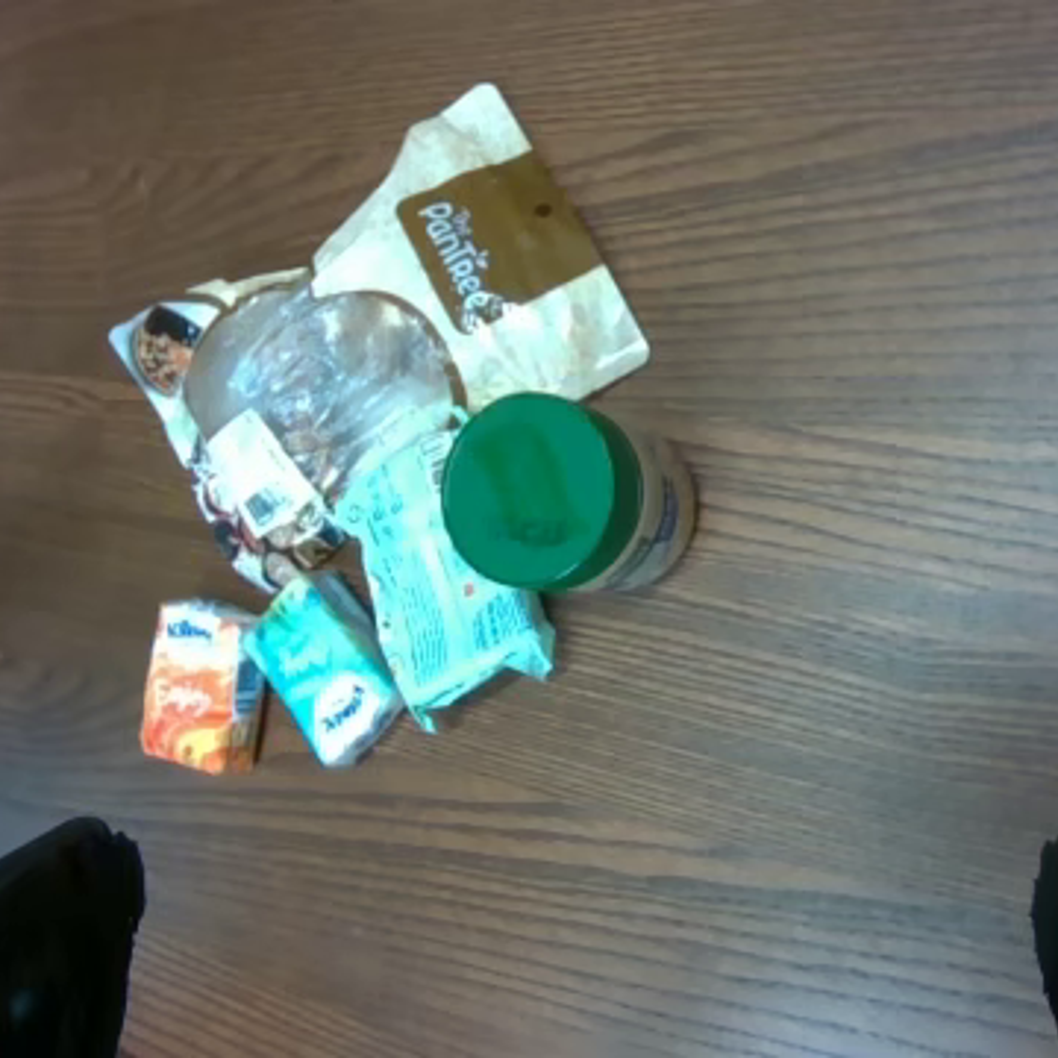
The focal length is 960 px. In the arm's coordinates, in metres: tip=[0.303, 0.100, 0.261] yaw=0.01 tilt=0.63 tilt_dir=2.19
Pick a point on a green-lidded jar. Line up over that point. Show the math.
Green-lidded jar: pixel (571, 501)
Where the gripper would land: (901, 677)
Gap right in the picture ≈ -0.092 m
Gap up in the picture ≈ 0.059 m
Picture right, in the arm's axes = (cos(yaw), sin(yaw)) = (cos(0.01), sin(0.01)) = (1.000, 0.010)
Picture up, in the arm's axes = (-sin(yaw), cos(yaw)) = (-0.010, 1.000)
Move = gap right × picture right + gap up × picture up = -0.092 × (1.000, 0.010) + 0.059 × (-0.010, 1.000) = (-0.093, 0.058) m
New position = tip + move = (0.303, 0.100) + (-0.093, 0.058) = (0.210, 0.158) m
Length of the move = √((-0.093)² + 0.058²) = 0.110 m
Lined up before moving (within 0.02 m)? 0.110 ≥ 0.02, so no
